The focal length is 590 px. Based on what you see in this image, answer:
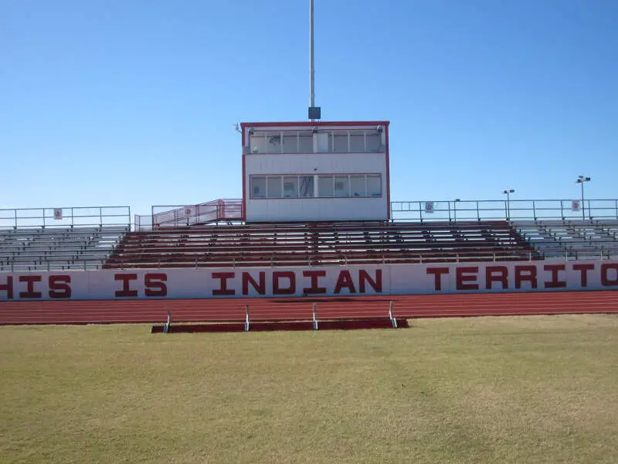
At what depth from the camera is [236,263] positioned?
23.5 m

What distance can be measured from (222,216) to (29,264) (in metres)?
9.53

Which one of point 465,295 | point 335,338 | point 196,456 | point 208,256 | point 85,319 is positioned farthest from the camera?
point 208,256

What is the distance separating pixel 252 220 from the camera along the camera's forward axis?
2895 centimetres

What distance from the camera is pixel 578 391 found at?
25.0 ft

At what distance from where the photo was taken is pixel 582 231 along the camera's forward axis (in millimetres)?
29625

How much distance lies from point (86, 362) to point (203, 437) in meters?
5.00

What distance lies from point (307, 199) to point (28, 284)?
42.1 feet

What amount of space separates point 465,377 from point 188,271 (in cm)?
1532

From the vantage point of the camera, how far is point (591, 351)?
10.5 m

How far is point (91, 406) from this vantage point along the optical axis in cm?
728

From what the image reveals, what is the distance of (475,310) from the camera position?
1803 cm

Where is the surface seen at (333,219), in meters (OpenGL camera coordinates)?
(1.18, 0.62, -28.81)

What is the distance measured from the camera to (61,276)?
2242 cm

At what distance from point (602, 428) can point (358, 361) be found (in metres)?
4.46

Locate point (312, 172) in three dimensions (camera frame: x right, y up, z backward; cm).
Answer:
(17, 291, -2883)

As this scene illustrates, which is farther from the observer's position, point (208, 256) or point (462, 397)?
point (208, 256)

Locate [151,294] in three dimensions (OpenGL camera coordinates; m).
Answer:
(-5.87, -2.32, -22.16)

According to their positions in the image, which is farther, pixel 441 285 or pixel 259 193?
pixel 259 193

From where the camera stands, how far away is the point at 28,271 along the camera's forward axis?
888 inches

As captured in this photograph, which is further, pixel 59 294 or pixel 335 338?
pixel 59 294

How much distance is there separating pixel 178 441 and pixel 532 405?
4102mm

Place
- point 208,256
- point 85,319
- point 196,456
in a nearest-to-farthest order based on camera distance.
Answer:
point 196,456 → point 85,319 → point 208,256
